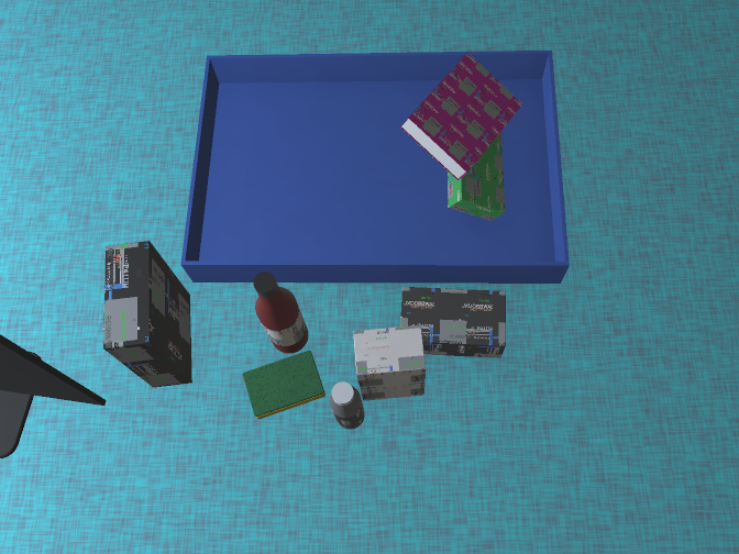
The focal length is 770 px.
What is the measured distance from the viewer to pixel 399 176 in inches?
52.23

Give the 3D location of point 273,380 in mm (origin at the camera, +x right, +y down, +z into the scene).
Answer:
(-147, 159, 1178)

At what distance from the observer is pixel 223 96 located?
4.618 ft

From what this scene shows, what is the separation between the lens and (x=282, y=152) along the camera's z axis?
4.451 feet

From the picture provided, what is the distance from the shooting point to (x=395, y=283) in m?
1.256

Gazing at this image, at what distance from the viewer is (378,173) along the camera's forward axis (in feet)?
4.367

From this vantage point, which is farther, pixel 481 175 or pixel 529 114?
pixel 529 114

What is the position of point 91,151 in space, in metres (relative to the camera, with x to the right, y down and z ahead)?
(-0.498, -0.226, 1.381)

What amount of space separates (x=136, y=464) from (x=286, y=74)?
2.351ft

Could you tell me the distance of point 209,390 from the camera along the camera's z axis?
120.4 centimetres

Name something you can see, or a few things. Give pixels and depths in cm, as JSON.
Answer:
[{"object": "box", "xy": [389, 362], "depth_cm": 104.6}, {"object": "bottle", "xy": [279, 314], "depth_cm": 107.7}, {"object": "sponge", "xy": [284, 385], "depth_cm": 117.4}]

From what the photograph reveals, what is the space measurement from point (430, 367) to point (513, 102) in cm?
46.2

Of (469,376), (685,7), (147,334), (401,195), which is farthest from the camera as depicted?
(685,7)

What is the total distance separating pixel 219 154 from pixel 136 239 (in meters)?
0.207

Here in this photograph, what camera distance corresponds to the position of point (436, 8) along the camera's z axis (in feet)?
4.798

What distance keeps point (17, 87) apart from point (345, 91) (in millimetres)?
620

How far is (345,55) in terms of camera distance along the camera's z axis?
1.340 m

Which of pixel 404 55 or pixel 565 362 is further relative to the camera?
pixel 404 55
